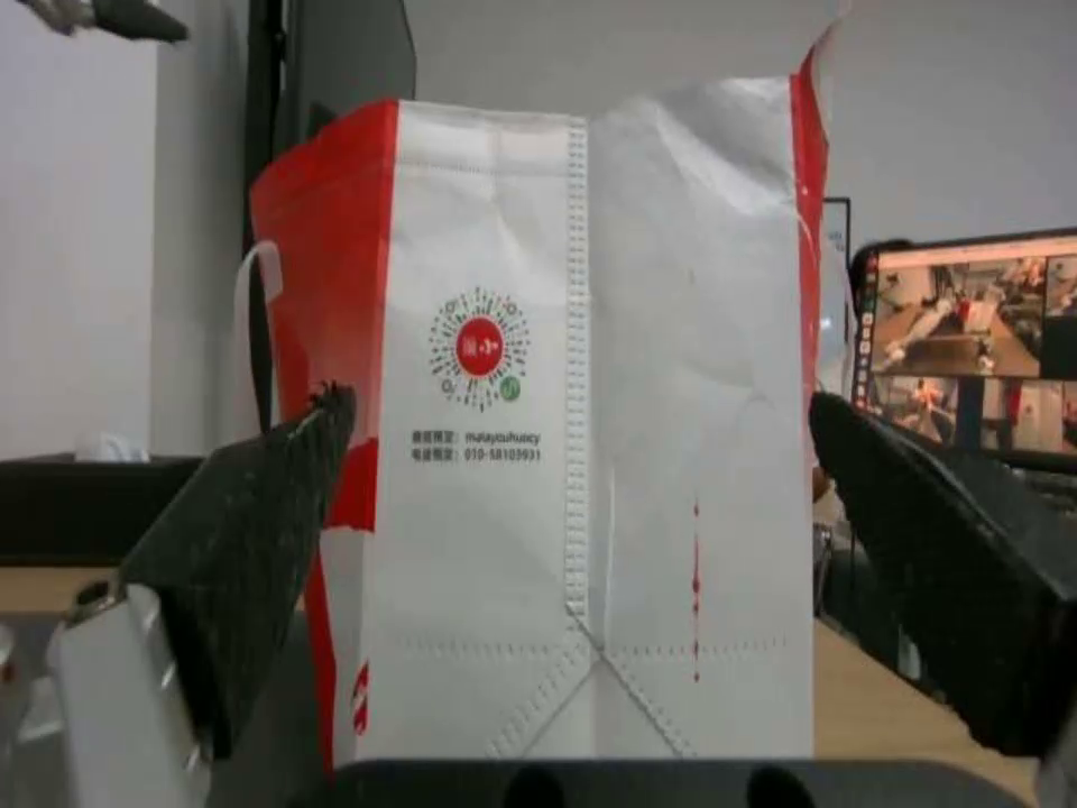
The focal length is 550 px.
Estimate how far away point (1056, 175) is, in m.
3.009
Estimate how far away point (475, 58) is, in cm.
286.4
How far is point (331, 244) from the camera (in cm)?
28.3
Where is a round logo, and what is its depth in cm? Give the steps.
Location: (480, 343)
Edges: (456, 347), (503, 347)
Span in the image = 503 - 456 = 47 px
True span ≈ 2.2 cm
Depth = focal length × true span / span in the image = 550 × 2.2 / 47 = 25.7 cm
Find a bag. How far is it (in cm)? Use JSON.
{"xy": [562, 306], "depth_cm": 25.8}
